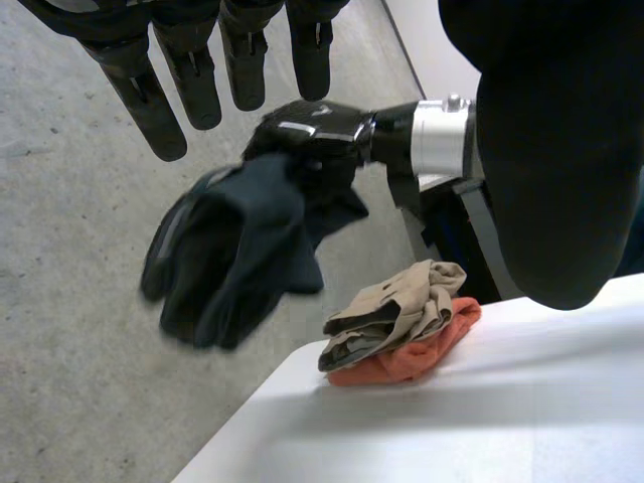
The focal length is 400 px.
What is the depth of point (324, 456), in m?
0.51
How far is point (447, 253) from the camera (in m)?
1.89
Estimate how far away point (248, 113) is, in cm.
107.6
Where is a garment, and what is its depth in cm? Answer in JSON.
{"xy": [404, 309], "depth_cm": 53.2}
